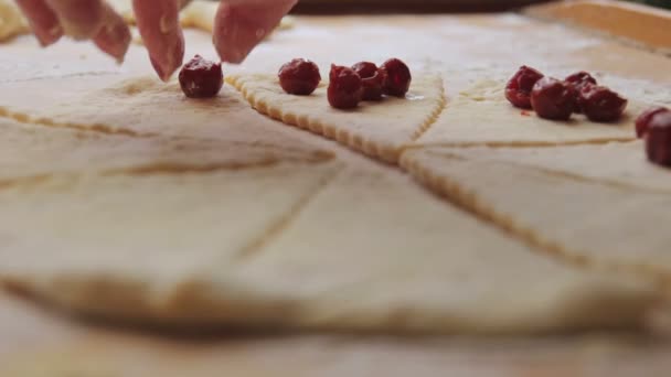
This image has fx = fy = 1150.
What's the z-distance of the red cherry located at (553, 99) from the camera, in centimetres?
45.9 cm

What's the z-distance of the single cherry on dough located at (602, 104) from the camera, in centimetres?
45.9 cm

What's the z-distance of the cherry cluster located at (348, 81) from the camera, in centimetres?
46.3 cm

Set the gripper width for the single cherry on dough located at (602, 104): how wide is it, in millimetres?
19 mm

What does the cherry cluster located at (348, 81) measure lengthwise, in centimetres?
5.5 cm

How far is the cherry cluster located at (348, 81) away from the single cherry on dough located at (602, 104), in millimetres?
102 mm

